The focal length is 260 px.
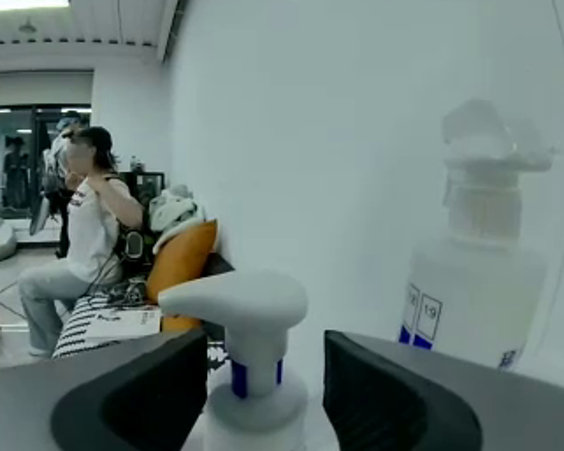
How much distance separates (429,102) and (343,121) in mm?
159

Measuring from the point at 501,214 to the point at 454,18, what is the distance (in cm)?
29.3

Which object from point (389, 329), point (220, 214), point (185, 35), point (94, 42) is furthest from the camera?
point (94, 42)

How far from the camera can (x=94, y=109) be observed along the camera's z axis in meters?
3.043

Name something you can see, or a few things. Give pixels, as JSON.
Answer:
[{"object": "pump bottle", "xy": [252, 425]}]

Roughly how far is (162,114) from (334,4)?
12.250 ft

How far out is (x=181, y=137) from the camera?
6.890 feet

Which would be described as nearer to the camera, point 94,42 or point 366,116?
point 366,116

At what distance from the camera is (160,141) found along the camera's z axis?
3.466 metres

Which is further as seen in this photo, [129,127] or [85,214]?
[129,127]

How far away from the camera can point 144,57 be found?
3.177 m

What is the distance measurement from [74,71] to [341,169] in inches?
181.55

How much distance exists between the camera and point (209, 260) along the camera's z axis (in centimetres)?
106.6

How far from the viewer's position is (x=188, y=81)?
181.5 cm

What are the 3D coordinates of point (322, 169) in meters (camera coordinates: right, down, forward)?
(0.075, -0.103, 0.480)

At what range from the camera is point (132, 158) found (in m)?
3.359

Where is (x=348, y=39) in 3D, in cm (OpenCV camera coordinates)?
(11.7, -30.8, 37.8)

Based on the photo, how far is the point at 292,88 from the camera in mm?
547
